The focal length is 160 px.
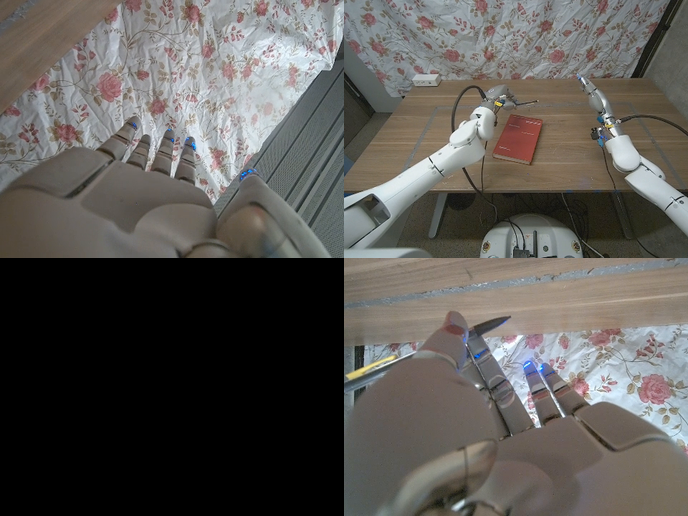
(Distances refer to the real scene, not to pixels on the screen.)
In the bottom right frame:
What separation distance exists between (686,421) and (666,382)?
10.2cm

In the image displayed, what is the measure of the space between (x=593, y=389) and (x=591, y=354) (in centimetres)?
9.6

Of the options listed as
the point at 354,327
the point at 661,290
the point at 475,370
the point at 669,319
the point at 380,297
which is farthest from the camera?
the point at 354,327

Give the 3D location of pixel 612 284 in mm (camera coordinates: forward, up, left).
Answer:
(283, 168, -174)

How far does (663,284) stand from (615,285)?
3.30 inches

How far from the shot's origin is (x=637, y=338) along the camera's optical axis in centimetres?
46.9

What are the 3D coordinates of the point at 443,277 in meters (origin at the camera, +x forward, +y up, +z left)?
(0.278, 0.168, 0.120)

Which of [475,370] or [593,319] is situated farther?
[593,319]

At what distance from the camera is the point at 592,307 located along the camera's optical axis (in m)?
0.365

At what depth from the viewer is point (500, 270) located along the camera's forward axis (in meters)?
0.258

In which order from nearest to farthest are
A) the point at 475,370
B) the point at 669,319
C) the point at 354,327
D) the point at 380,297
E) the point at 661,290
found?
1. the point at 475,370
2. the point at 661,290
3. the point at 380,297
4. the point at 669,319
5. the point at 354,327

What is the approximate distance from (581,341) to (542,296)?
0.235m

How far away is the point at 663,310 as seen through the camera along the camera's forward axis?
0.375m

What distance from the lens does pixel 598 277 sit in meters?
0.267

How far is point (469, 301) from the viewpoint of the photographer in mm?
347

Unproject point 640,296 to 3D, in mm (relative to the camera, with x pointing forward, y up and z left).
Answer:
(319, 169, -253)

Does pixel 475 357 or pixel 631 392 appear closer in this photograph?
pixel 475 357

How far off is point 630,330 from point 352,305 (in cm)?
71.2

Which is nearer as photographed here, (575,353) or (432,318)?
(432,318)

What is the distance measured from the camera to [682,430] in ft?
1.316

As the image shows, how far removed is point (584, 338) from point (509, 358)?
0.824ft

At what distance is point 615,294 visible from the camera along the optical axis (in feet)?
1.036

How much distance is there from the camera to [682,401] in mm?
411
